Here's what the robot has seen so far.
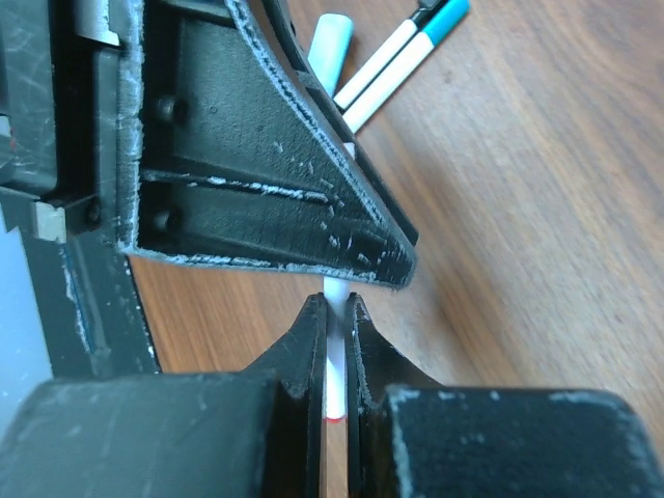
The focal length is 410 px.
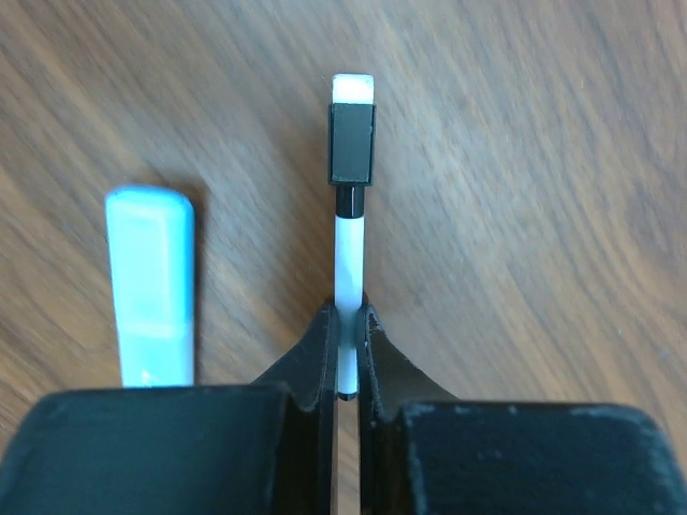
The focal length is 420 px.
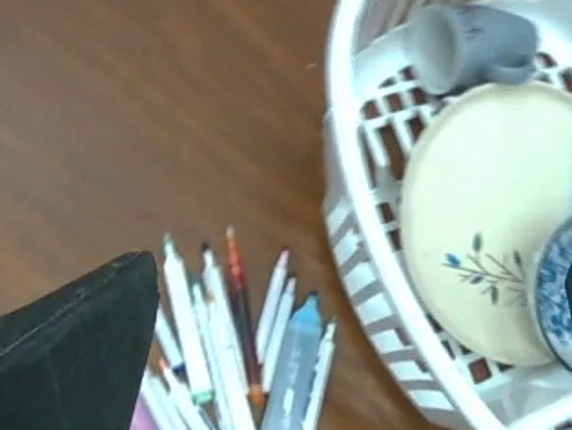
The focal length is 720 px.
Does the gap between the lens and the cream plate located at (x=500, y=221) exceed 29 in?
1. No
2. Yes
1.
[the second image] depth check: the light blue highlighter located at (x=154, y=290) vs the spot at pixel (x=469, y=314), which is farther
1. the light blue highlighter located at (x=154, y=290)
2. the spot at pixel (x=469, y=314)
2.
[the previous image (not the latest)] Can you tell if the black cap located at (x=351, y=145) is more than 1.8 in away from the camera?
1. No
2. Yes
2.
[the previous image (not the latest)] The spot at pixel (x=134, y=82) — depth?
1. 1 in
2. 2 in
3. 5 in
3.
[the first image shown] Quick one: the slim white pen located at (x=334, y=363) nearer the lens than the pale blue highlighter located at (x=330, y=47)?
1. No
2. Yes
2.
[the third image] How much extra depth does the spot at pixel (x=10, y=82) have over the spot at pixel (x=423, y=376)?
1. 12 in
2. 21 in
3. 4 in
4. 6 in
3.
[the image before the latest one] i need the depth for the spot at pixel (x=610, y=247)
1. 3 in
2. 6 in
2.
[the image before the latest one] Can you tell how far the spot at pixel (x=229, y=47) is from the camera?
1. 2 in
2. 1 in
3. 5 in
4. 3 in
3.
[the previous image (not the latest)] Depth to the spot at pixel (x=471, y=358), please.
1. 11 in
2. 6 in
2.
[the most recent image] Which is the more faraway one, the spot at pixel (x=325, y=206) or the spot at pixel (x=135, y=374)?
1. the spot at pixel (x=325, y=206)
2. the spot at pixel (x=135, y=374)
1.
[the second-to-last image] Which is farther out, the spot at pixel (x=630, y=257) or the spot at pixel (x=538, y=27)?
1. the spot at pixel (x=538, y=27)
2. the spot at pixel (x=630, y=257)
2.
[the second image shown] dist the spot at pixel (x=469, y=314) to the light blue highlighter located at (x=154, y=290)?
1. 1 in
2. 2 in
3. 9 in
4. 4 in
4.
